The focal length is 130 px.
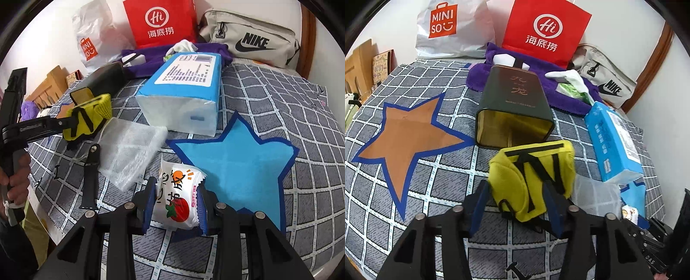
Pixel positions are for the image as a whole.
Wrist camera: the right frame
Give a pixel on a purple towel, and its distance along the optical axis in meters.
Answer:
(560, 102), 0.233 meters

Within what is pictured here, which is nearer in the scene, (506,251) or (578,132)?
(506,251)

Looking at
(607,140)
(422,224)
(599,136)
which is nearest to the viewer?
(422,224)

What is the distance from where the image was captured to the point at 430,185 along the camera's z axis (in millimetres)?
113

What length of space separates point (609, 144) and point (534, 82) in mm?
155

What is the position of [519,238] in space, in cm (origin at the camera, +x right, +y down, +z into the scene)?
(0.4, 8.8, 11.1)

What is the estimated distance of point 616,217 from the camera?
2.24 inches

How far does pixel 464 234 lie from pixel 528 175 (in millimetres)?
82

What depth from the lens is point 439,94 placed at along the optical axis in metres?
0.189

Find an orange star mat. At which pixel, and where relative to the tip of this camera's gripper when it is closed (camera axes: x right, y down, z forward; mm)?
[407,137], offset (-141, -51, 1)

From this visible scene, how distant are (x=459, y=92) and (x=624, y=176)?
1.023ft

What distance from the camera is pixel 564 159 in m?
0.145

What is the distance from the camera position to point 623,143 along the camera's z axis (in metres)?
0.168

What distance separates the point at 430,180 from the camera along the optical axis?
116 millimetres

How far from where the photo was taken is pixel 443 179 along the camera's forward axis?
0.122 metres

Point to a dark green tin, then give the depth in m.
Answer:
(513, 107), 0.120 m

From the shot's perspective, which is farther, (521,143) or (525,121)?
(521,143)

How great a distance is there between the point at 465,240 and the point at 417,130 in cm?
14.7

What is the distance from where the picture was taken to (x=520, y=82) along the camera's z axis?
15.3 centimetres

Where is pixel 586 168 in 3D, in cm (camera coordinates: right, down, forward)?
(11.2, 3.0, 18.7)
